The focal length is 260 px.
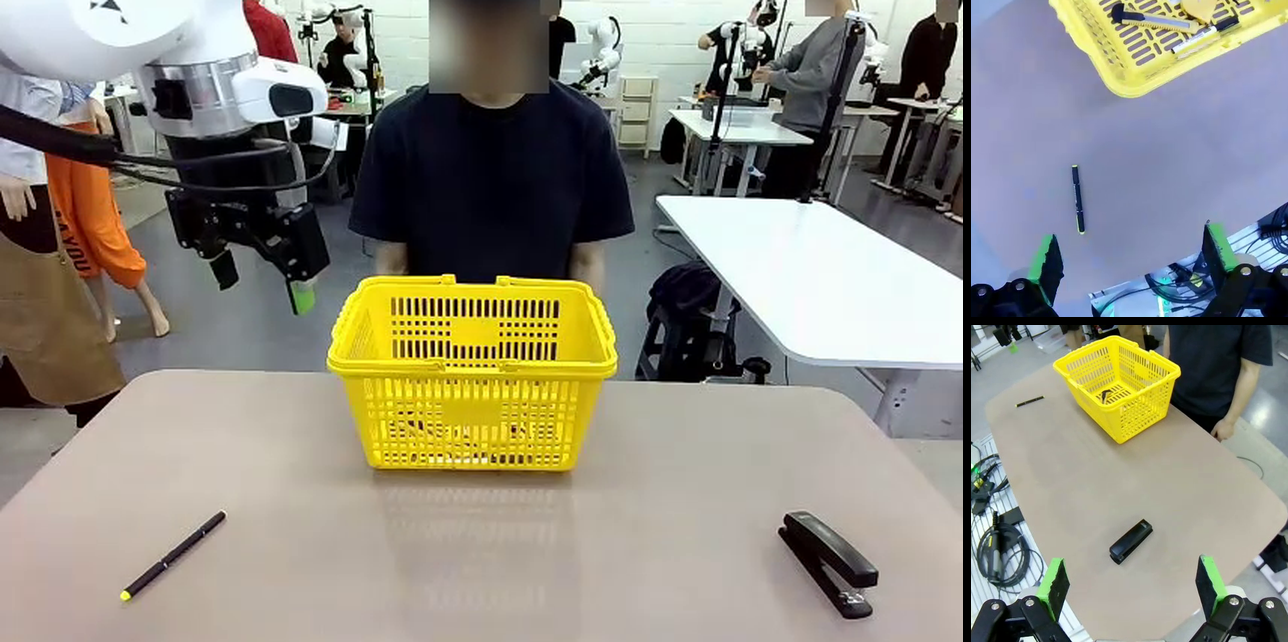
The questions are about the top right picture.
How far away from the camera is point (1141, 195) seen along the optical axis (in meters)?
0.463

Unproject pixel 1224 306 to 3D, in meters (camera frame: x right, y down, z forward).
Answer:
(0.034, 0.051, 0.077)

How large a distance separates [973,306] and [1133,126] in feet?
1.260

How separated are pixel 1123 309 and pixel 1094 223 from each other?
1.046 feet

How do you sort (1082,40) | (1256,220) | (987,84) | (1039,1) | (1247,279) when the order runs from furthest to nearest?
1. (1256,220)
2. (987,84)
3. (1039,1)
4. (1082,40)
5. (1247,279)

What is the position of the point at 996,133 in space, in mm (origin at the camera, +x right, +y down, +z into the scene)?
(-249, -47, 444)

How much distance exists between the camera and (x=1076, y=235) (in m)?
0.482

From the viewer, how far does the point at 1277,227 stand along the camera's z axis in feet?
1.984

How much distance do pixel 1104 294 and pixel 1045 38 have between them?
65.7cm

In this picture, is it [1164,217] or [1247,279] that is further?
[1164,217]

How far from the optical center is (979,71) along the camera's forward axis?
419mm

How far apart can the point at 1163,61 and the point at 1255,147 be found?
225mm

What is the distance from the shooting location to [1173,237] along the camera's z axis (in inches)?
18.92

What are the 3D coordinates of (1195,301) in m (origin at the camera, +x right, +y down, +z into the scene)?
(0.191, 0.400, 0.644)

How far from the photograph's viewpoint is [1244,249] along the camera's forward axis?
64.3 cm

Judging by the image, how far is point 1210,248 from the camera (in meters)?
0.124

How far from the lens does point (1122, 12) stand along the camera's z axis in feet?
1.250

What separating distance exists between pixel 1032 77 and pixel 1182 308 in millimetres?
683

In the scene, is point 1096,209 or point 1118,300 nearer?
point 1096,209

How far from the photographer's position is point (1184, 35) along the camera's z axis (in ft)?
1.311

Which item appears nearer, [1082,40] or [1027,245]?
[1082,40]

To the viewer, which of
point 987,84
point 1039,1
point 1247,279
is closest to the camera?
point 1247,279

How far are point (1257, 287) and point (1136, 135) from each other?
0.366 m
